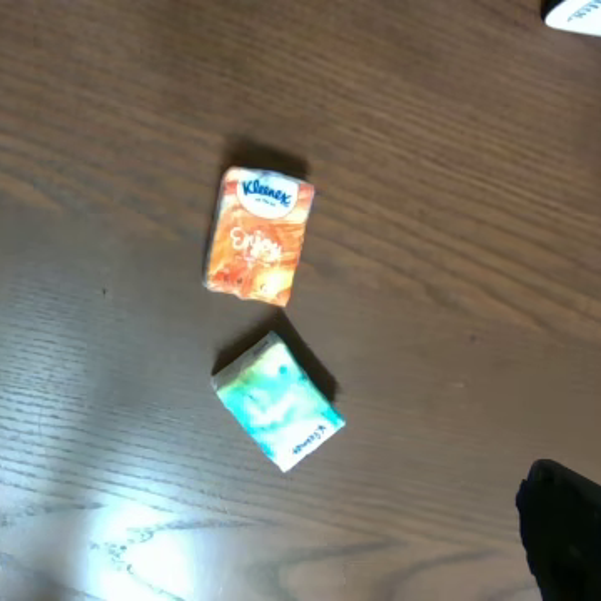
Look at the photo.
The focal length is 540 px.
Operator: How far is it from the fingertips to the orange packet @ x=264, y=199? Round it. Say it as you would aloud.
Robot: Twenty-three centimetres.
Operator: Lateral offset direction of the teal packet @ x=274, y=401 relative to the TCP: left or right?
Robot: Right.
Operator: Going 50 centimetres along the direction the fingers point: short of the teal packet @ x=274, y=401 still?
Robot: No.
